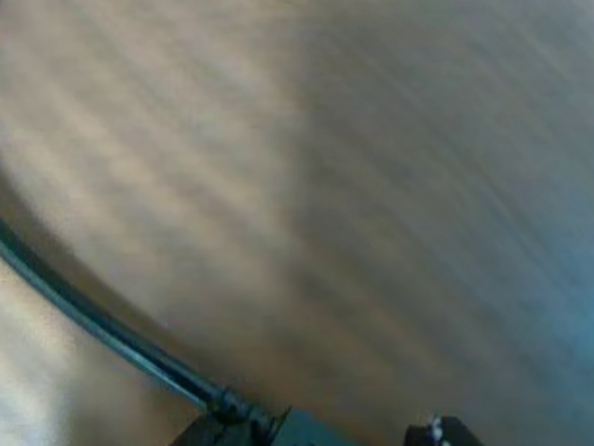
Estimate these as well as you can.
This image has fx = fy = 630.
point (180, 102) depth estimate (centimetres): 11.8
point (265, 96) depth estimate (centimetres): 12.0
Euclidean distance point (265, 96) to point (209, 131) (centimetres): 1.3
3D dist point (538, 69) to point (180, 102) (centimetres): 7.3
distance camera to point (538, 69) (centimetres): 13.0
camera-to-point (546, 69) distance (centimetres): 13.0
point (145, 172) depth (from camera) (centimetres): 11.3
